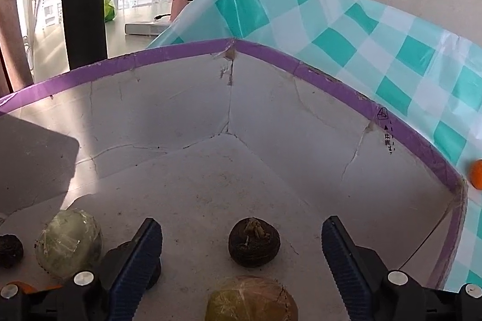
Q1. Is the width of the dark fruit near column 253, row 241 larger than 1.7 centimeters? Format: JSON
A1. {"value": true}

Q2. Toward the dark fruit near column 253, row 241: does the green-checked cloth near column 424, row 69 go closer to the camera or farther from the camera? Format: JSON
A2. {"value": "closer"}

Q3. In the wrist camera image, does the dark fruit near column 253, row 241 need to be moved right or left to be at the green-checked cloth near column 424, row 69? Format: JSON
A3. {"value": "right"}

Q4. Answer up or down. In the frame, which way is the green-checked cloth near column 424, row 69 from the dark fruit near column 253, row 241? Format: JSON
A4. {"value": "up"}

